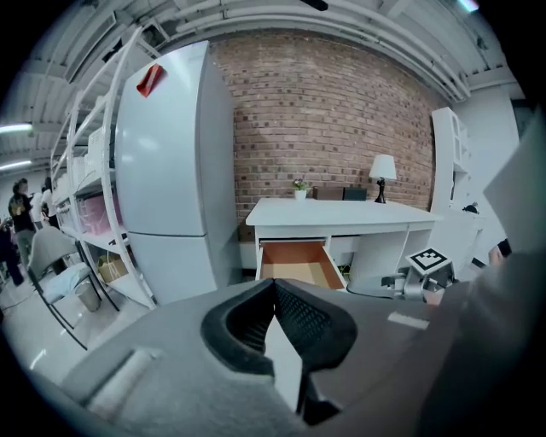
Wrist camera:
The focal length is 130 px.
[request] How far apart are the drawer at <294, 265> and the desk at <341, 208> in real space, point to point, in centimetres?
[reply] 41.3
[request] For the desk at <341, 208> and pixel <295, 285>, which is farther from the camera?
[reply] desk at <341, 208>
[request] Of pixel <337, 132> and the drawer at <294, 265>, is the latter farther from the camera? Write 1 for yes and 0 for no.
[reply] 0
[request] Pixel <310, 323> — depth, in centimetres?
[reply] 6.5
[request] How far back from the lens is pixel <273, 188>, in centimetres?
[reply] 101.7
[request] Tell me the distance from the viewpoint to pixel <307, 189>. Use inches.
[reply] 40.2
